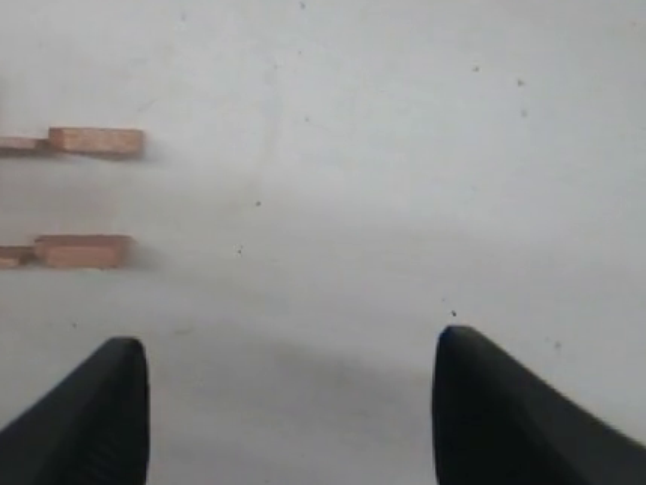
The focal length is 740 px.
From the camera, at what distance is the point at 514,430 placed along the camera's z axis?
8.9 centimetres

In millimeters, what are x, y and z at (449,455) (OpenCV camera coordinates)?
(19, 32, 114)

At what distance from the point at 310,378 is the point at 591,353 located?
8.9 centimetres

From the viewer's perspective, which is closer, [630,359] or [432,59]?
[432,59]

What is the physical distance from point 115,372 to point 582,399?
185 millimetres

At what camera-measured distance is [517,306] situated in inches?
9.41

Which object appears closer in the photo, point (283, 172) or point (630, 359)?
point (283, 172)

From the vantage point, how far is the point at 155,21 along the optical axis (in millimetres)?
212

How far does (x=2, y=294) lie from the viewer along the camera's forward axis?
0.702ft

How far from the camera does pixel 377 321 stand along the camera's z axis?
232 millimetres

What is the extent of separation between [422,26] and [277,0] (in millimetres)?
44

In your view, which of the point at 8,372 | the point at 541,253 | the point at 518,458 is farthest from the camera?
the point at 541,253

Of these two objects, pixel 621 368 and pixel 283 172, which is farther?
pixel 621 368

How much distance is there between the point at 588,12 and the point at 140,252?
6.04 inches

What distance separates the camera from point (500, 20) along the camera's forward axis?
0.747 ft

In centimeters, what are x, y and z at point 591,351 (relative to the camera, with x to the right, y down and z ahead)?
(8.4, 3.4, 24.4)

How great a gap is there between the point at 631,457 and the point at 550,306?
0.538 feet

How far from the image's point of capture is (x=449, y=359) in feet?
0.366

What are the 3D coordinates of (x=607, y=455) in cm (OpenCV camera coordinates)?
(2.9, 2.2, 8.1)

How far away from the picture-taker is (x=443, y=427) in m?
0.117

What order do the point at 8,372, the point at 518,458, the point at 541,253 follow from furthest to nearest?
1. the point at 541,253
2. the point at 8,372
3. the point at 518,458

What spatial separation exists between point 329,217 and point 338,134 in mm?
25

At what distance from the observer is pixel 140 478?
113mm
